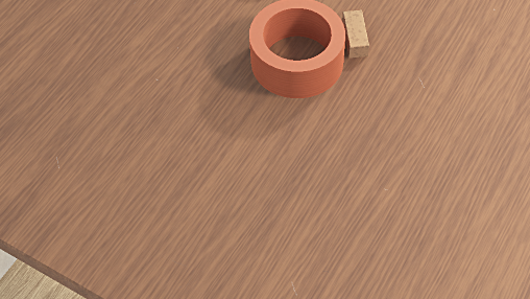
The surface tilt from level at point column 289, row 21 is 90°.
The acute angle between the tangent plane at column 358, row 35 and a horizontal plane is 0°.
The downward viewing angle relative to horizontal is 57°.
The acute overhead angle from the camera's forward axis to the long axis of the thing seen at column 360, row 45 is 3°.
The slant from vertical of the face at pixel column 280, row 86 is 0°.
